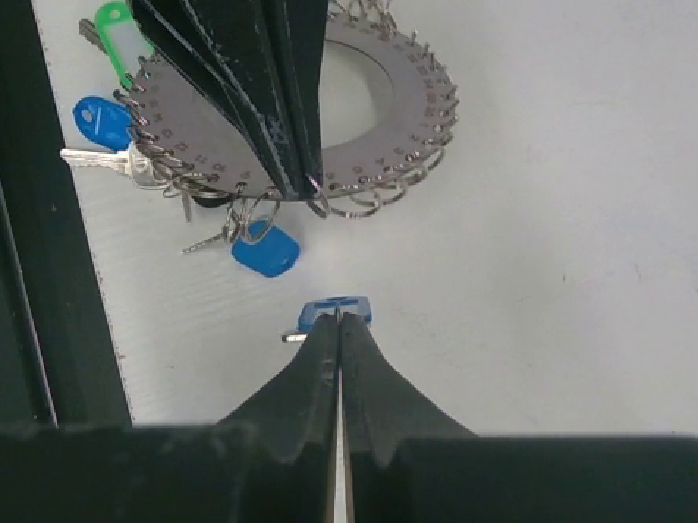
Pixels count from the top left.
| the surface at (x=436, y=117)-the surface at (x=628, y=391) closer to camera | surface at (x=436, y=117) |
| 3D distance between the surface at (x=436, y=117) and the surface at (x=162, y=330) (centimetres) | 15.4 |
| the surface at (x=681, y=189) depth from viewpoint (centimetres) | 31.5 |
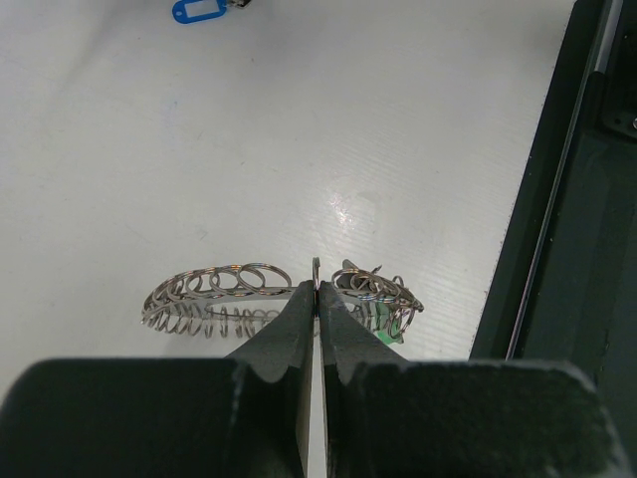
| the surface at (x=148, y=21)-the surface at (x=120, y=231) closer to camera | surface at (x=120, y=231) |
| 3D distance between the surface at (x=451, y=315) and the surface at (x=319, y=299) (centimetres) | 21.0 |
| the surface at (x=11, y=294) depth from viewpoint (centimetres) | 28.0 |
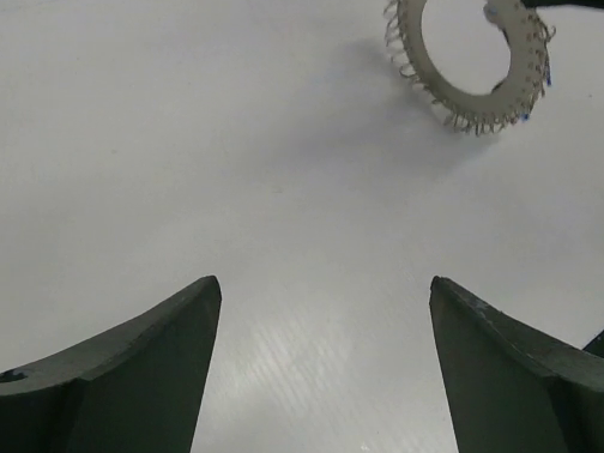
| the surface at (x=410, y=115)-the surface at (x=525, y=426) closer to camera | surface at (x=525, y=426) |
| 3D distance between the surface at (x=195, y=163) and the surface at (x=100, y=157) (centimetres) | 6.4 |
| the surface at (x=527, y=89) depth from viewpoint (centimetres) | 32.3 |
